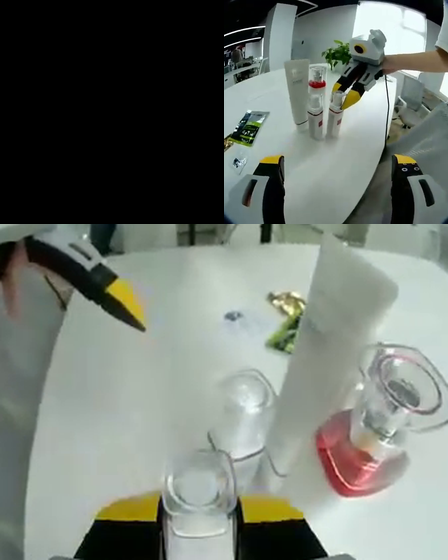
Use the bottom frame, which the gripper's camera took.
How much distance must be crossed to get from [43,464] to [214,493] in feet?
0.664

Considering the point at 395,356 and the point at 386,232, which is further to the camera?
the point at 386,232

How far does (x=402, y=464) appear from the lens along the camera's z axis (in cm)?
9.9

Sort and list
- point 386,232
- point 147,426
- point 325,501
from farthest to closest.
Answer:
point 386,232, point 147,426, point 325,501

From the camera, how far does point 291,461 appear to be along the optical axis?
0.179 m

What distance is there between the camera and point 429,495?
8.46 inches

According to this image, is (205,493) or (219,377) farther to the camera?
(219,377)

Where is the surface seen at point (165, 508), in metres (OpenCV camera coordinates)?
(-0.021, 0.045, 0.099)

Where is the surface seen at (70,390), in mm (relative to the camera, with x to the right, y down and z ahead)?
(-169, 1, 282)

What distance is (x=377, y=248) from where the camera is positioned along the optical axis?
2.256 metres

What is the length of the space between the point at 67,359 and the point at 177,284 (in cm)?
23.6

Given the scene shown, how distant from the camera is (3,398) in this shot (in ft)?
0.861

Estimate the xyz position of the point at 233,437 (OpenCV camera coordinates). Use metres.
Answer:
(0.005, 0.023, 0.141)

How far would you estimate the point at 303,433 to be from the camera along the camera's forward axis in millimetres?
156

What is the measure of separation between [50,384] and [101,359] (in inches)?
2.84

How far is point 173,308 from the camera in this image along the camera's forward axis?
1.316 feet

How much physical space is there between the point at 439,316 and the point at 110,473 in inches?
26.01

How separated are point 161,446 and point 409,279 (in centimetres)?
73.7

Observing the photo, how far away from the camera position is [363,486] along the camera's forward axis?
9.7cm

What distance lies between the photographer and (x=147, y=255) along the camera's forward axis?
1.816ft

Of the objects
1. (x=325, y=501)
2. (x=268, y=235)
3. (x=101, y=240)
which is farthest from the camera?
(x=101, y=240)

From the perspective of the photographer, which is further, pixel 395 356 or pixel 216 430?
pixel 216 430

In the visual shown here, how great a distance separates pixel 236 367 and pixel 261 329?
3.44 inches
